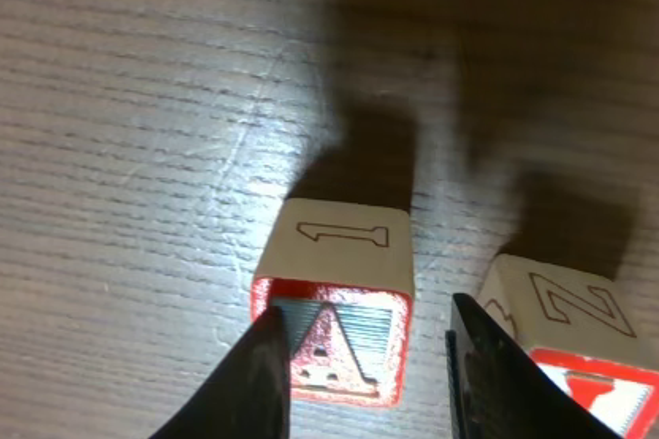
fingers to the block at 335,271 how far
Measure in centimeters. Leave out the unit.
1.4
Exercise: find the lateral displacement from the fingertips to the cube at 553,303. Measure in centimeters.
4.2 right
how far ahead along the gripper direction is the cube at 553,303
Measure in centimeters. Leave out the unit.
1.3
